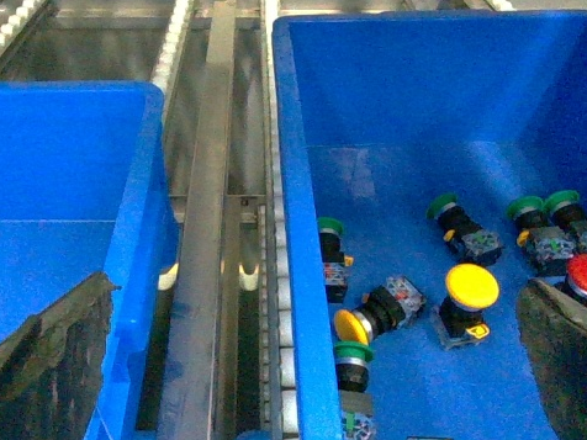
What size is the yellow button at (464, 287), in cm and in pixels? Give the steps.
Actual size ≈ 3.9 cm
Opposite edges: (447, 287), (498, 287)
Apparent size = 498 − 447 = 51 px
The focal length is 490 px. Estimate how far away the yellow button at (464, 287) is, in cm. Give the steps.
Depth = focal length × actual size / apparent size = 490 × 3.9 / 51 = 37.5 cm
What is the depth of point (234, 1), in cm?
95.5
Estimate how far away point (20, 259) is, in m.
0.482
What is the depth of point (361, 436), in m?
0.346
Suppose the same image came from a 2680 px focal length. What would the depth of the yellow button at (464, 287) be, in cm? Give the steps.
Depth = focal length × actual size / apparent size = 2680 × 3.9 / 51 = 204.9 cm
